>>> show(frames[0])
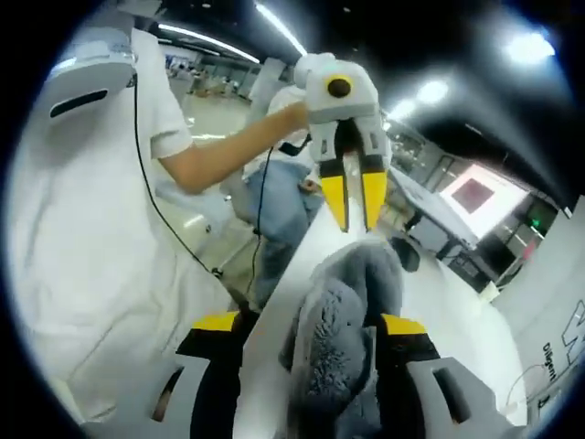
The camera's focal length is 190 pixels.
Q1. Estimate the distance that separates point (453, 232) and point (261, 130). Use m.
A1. 0.450 m.

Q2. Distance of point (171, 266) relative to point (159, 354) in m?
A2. 0.127 m.

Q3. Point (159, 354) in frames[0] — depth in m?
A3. 0.137 m.

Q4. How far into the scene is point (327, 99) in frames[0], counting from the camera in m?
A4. 0.165 m.

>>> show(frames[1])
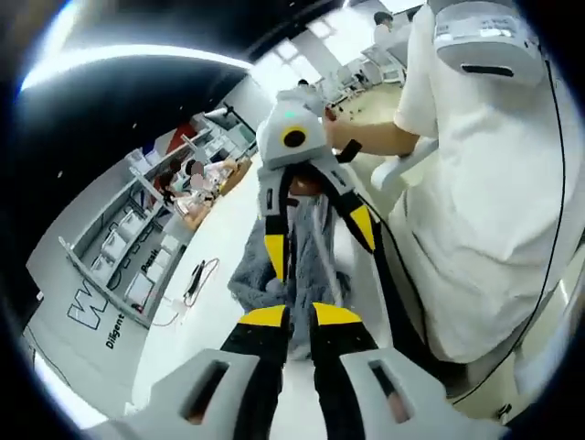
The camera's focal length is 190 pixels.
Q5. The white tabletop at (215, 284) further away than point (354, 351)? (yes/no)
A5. Yes.

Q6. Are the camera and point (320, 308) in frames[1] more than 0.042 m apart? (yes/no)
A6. Yes.

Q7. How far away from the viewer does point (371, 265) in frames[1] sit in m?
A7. 0.185 m.

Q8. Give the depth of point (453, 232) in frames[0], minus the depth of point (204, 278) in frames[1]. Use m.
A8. -0.098 m.

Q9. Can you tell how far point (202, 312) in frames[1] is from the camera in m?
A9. 0.360 m.

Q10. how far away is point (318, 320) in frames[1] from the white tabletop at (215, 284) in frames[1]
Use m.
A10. 0.369 m.

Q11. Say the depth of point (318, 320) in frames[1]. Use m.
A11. 0.088 m.

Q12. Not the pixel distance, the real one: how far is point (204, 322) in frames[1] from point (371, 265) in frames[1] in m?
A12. 0.354 m.

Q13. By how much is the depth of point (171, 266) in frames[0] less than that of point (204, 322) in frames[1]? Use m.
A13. 0.110 m.

